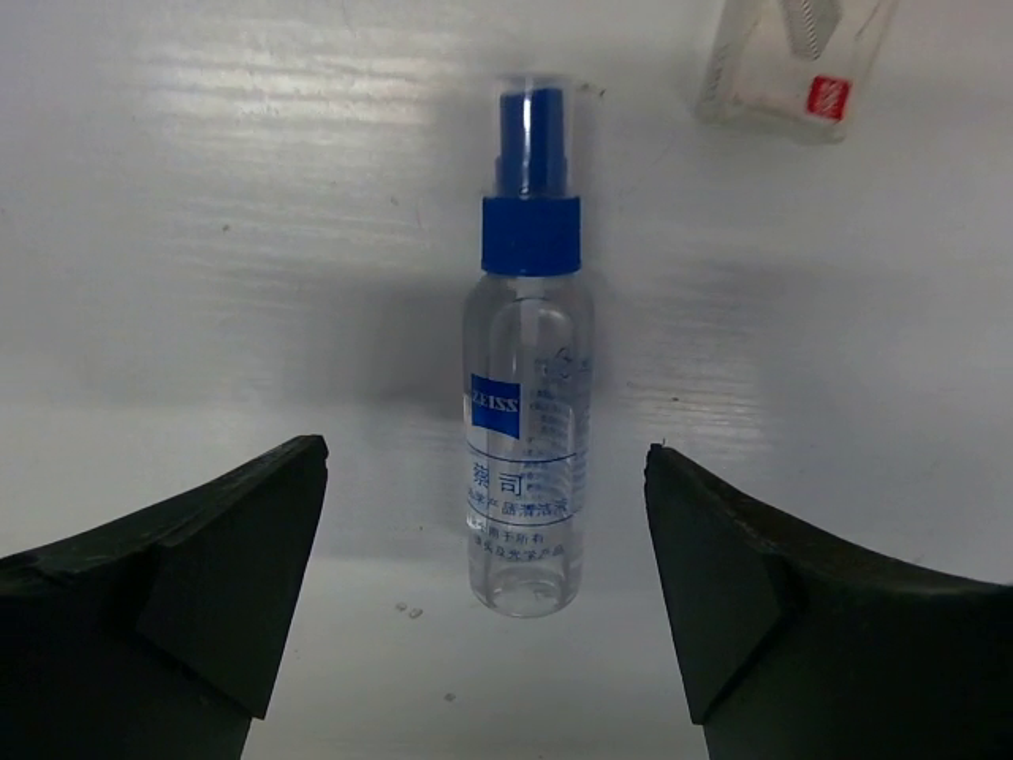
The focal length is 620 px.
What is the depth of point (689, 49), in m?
0.142
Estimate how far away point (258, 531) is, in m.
0.110
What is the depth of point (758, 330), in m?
0.168
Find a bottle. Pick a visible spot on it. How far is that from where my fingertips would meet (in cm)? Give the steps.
Where the fingertips would meet: pixel (481, 455), depth ≈ 14.9 cm
Bottle: pixel (529, 312), depth ≈ 13.9 cm
Forward = object depth - fingertip depth = 13.9 - 14.9 = -1.0 cm
Right of the fingertips ≈ 1.1 cm
Down from the fingertips ≈ -3.3 cm
Straight-line distance = √(forward² + right² + down²) = √((-1.0)² + 1.1² + (-3.3)²) = 3.6 cm
